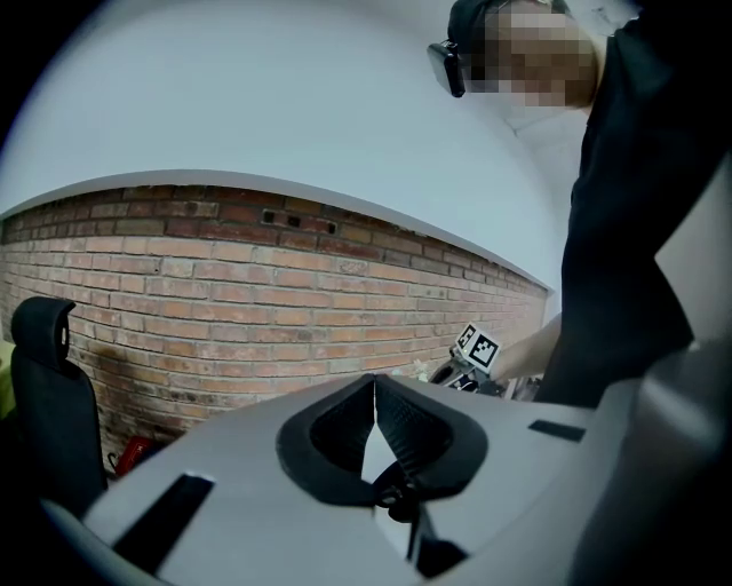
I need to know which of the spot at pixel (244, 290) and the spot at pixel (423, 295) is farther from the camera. spot at pixel (423, 295)
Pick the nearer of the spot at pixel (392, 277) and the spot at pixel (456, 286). spot at pixel (392, 277)
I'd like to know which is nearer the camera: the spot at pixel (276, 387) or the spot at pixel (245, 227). spot at pixel (245, 227)
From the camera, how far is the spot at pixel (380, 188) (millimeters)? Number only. 443
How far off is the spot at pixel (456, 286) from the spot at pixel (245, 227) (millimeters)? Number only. 919
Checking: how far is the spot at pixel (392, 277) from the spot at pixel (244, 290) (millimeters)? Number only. 505
